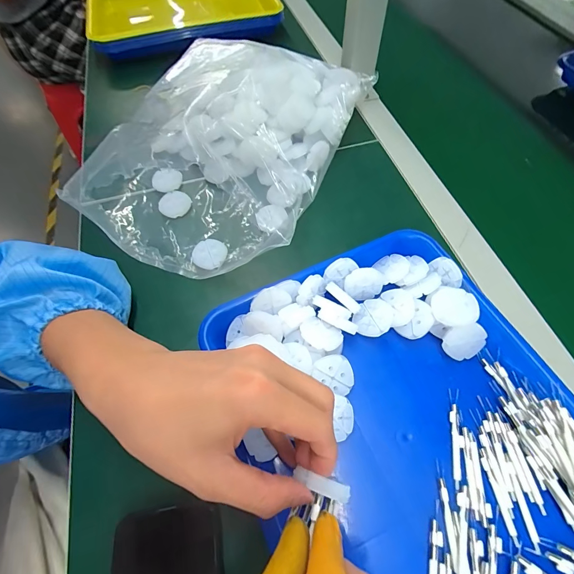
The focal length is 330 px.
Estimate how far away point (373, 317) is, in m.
0.29
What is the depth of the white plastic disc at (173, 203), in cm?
40.0
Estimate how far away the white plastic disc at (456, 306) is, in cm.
27.6
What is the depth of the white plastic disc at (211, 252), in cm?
35.7
